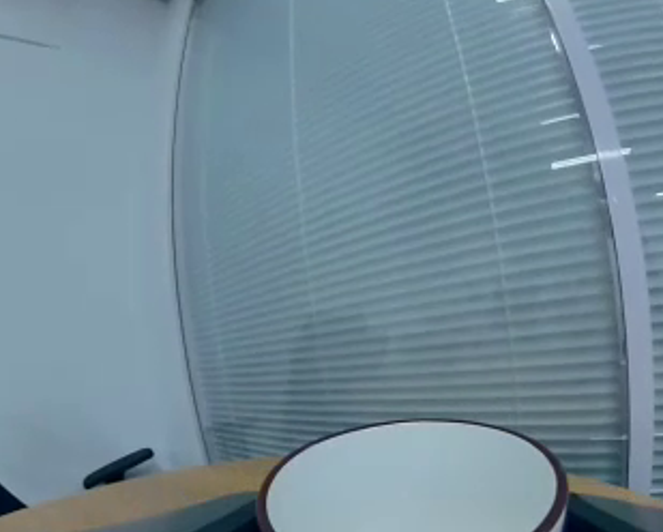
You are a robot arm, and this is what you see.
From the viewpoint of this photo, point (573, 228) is 14 in away.
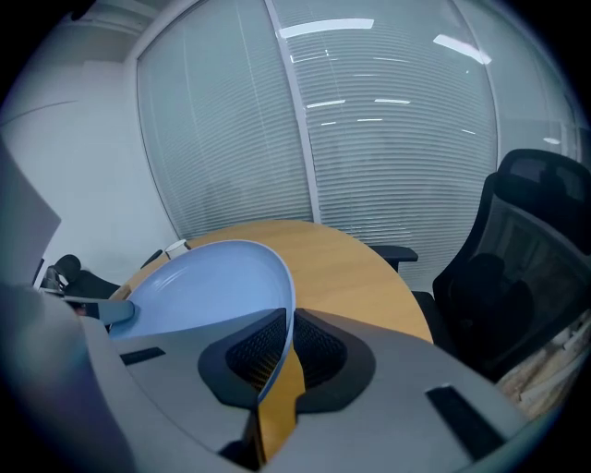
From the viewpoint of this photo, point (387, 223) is 24 in away.
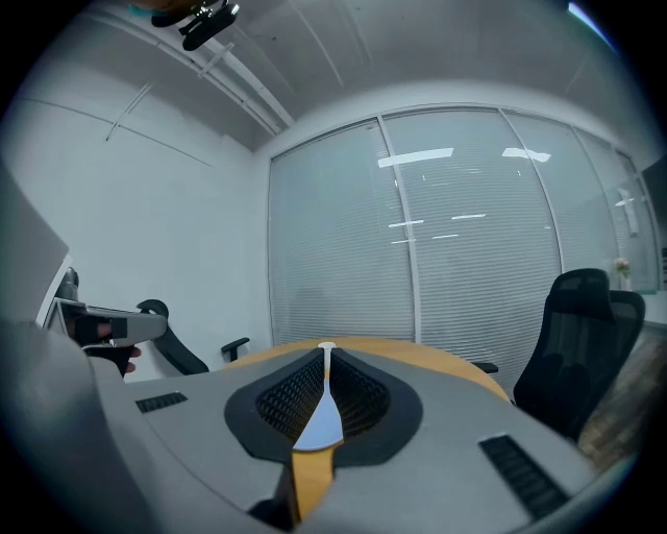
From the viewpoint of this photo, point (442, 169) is 31 in away.
